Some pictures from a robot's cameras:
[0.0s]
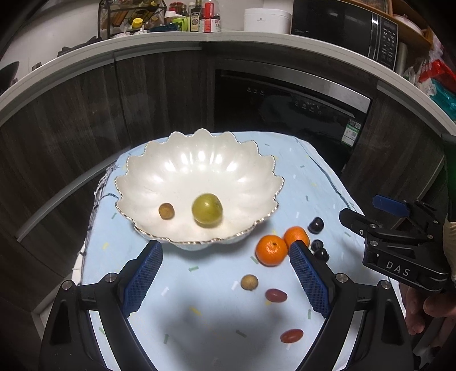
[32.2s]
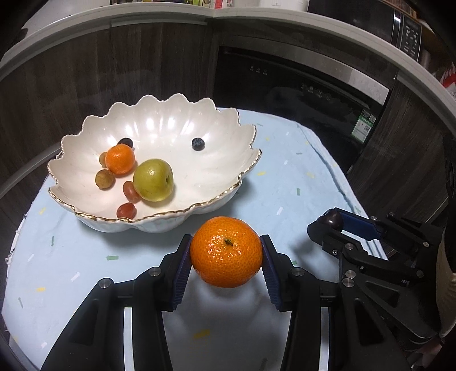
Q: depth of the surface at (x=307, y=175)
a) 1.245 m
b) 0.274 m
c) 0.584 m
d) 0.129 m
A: b
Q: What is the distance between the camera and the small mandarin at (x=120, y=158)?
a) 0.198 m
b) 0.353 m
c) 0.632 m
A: a
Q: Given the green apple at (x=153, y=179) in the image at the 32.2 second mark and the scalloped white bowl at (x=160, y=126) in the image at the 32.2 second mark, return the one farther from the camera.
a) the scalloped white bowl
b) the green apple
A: a
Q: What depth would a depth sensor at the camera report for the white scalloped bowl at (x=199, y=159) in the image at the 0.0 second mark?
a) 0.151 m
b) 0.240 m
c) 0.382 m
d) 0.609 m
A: c
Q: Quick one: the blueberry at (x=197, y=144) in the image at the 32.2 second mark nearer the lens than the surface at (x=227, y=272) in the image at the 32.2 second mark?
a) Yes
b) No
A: b
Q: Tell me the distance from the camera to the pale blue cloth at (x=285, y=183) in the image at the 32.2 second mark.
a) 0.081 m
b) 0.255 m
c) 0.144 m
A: b
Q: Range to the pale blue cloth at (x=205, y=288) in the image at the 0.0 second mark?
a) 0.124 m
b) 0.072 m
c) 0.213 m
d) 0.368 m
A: c
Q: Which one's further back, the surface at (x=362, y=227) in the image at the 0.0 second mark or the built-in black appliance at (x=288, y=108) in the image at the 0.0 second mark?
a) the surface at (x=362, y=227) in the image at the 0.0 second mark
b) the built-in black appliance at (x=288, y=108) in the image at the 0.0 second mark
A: b
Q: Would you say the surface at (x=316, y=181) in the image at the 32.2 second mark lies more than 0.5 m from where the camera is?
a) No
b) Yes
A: a
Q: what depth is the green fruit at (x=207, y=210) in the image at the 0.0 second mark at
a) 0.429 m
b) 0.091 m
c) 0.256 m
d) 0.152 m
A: c
